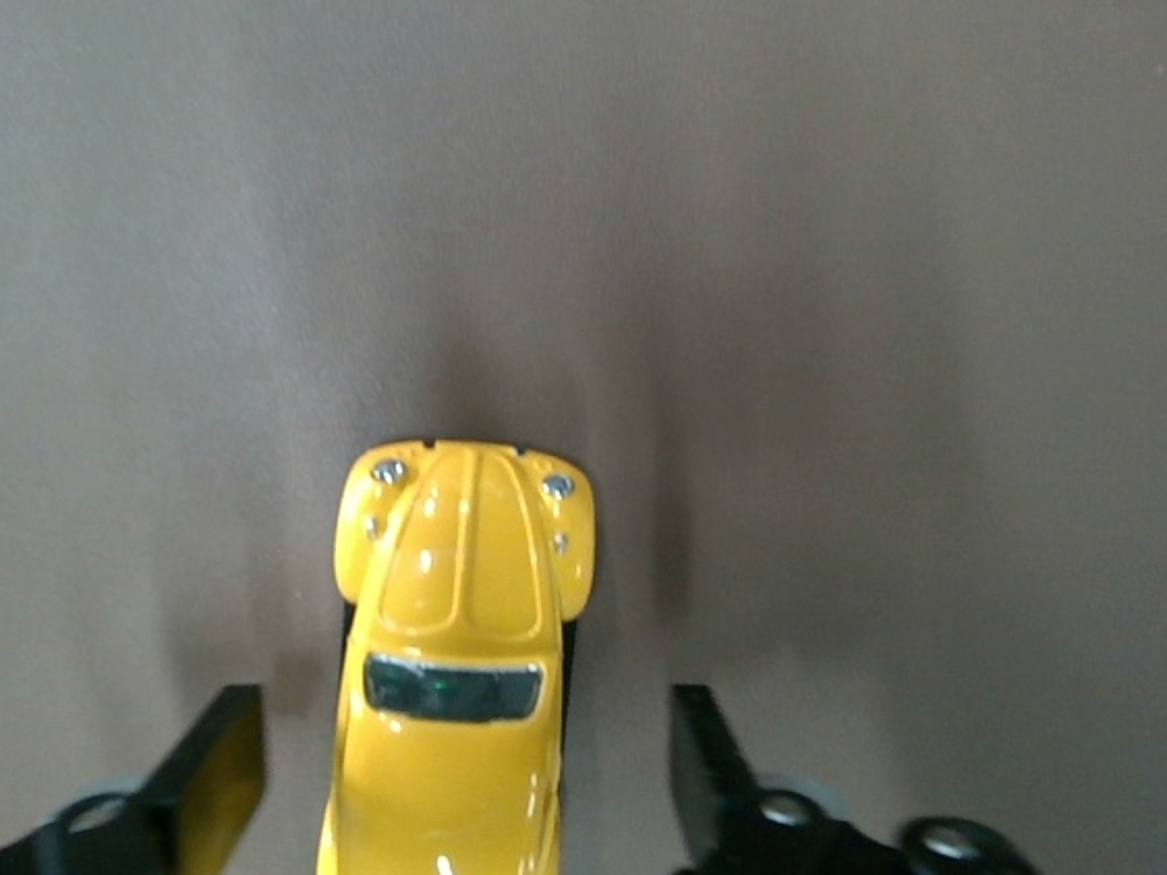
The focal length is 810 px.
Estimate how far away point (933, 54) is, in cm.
15.0
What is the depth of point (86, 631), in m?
0.155
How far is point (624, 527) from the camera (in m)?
0.157
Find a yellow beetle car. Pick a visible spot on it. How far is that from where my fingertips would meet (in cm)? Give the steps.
Where the fingertips would meet: at (468, 711), depth ≈ 16.4 cm
Yellow beetle car: at (463, 558), depth ≈ 12.9 cm
Forward = object depth - fingertip depth = 12.9 - 16.4 = -3.5 cm
Right of the fingertips ≈ 0.2 cm
Down from the fingertips ≈ -3.8 cm
Total distance = √(forward² + right² + down²) = √((-3.5)² + 0.2² + (-3.8)²) = 5.2 cm
